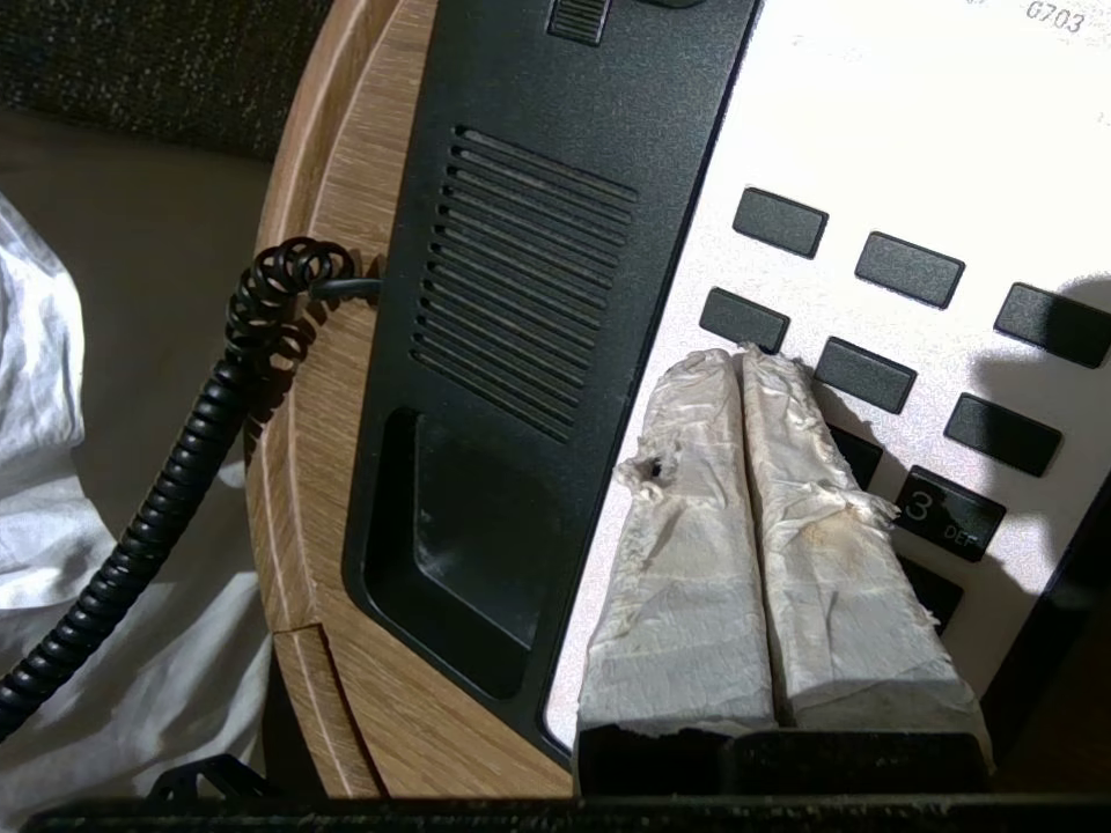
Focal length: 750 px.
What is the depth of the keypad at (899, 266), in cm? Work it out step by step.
Physical size ≈ 1.5 cm
Edge pixels: (862, 253), (957, 287)
Size in pixels = √((957 − 862)² + (287 − 253)²) = 101 px
Depth = focal length × physical size / size in pixels = 750 × 1.5 / 101 = 11.1 cm
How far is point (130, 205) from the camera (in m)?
0.459
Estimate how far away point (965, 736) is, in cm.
6.6
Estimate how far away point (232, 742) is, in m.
0.622
